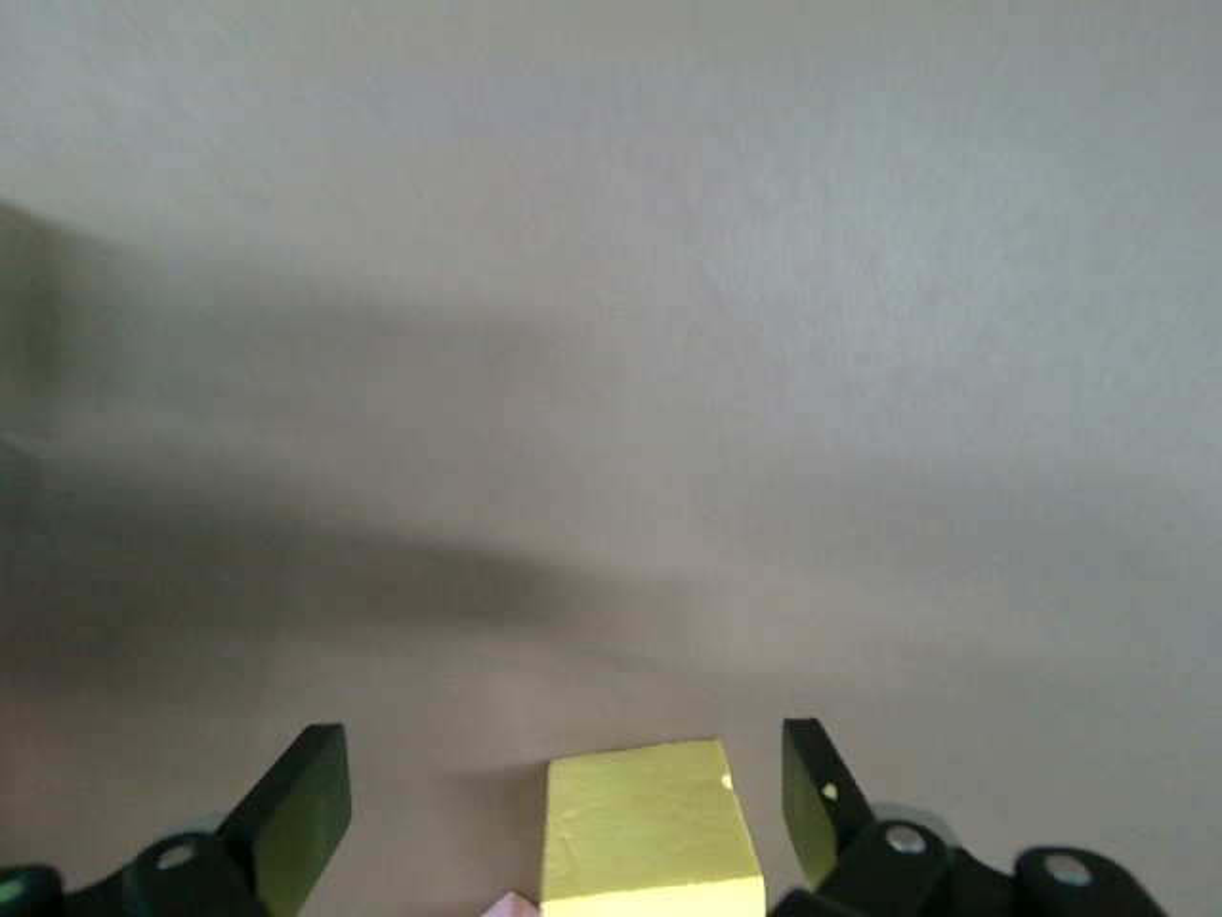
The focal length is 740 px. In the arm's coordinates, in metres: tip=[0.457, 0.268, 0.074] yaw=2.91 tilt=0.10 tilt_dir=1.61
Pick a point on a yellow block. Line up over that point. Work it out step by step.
Yellow block: at (646, 830)
Where the gripper would land: (572, 598)
Error right in the image ≈ 0.021 m
Error up in the image ≈ -0.057 m
Image right, in the arm's axes = (cos(yaw), sin(yaw)) = (cos(2.91), sin(2.91)) = (-0.973, 0.230)
Image up, in the arm's axes = (-sin(yaw), cos(yaw)) = (-0.230, -0.973)
Move = error right · image right + error up · image up = 0.021 · (-0.973, 0.230) + (-0.057) · (-0.230, -0.973) = (-0.007, 0.060) m
Goal = tip + move = (0.457, 0.268) + (-0.007, 0.060) = (0.450, 0.328) m
Length of the move = √((-0.007)² + 0.060²) = 0.060 m
Lined up before moving (within 0.02 m)? 0.060 ≥ 0.02, so no
